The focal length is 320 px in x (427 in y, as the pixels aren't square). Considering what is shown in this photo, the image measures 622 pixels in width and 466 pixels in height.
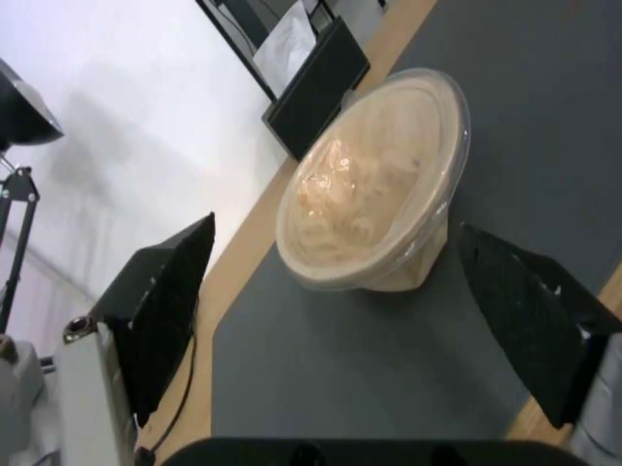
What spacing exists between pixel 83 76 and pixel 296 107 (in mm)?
431

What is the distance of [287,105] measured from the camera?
57.1 cm

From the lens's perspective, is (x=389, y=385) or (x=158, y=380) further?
(x=389, y=385)

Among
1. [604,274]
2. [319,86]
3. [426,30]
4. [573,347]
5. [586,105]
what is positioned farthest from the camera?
[319,86]

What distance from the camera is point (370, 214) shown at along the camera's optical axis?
0.270 m

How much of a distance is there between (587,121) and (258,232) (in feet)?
1.625

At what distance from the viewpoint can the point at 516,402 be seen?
0.152m

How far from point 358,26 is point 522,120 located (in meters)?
2.938

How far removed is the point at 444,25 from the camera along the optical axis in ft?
1.383

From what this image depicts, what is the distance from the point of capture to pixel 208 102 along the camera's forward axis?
2.245 feet

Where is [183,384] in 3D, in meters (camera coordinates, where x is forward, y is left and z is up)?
(0.491, 0.199, -0.177)

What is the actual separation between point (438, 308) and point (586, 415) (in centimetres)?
14.1

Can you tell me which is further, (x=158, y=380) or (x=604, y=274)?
(x=604, y=274)

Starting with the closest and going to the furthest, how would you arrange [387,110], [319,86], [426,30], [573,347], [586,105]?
[573,347], [586,105], [387,110], [426,30], [319,86]

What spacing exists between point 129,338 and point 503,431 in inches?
6.52

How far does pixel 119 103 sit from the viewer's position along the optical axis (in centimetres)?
64.2

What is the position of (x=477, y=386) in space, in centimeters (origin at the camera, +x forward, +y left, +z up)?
(16.9, -9.0, -6.1)

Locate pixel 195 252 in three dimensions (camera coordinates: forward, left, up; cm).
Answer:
(10.7, 3.9, -0.5)

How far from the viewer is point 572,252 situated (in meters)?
0.165

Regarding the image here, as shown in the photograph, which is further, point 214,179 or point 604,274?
point 214,179

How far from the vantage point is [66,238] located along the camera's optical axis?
0.669 meters

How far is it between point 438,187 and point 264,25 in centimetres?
76.2

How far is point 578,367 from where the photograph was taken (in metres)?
0.072
